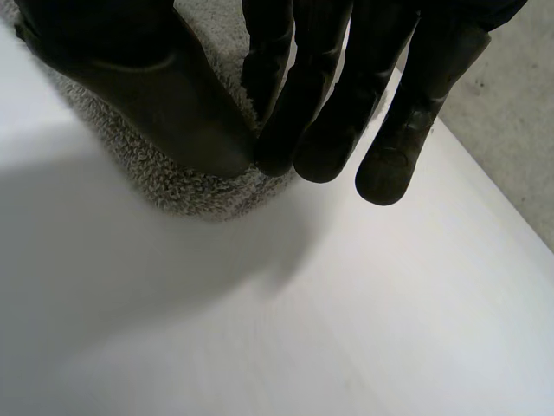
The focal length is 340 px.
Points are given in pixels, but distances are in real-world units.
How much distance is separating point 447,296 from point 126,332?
307mm

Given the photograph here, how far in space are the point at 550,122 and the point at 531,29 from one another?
0.14 metres

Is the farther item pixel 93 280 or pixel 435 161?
pixel 435 161

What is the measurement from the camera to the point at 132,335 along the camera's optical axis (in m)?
0.20

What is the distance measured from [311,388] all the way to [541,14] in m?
0.58

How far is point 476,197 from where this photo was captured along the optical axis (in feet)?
1.62

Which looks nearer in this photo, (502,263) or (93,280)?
(93,280)

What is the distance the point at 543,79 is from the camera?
49.3 cm

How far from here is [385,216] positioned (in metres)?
0.36

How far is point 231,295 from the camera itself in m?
0.24

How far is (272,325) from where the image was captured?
0.791 ft

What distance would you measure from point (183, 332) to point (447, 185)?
1.327 feet

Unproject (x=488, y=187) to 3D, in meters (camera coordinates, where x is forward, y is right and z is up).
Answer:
(0.538, 0.342, 0.028)

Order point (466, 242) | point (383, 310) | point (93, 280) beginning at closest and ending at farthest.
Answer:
point (93, 280), point (383, 310), point (466, 242)

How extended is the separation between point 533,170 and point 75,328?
63.1cm

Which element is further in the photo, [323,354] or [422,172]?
[422,172]

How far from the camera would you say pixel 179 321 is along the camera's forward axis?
212mm

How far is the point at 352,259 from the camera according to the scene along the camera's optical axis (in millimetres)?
310

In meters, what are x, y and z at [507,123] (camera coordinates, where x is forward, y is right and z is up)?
(0.531, 0.367, 0.128)

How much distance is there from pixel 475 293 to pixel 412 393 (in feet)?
0.53

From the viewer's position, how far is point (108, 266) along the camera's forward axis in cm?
20.7

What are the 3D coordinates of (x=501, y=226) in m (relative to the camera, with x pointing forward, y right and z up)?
(0.489, 0.329, -0.031)

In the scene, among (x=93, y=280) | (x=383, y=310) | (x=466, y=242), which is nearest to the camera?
(x=93, y=280)
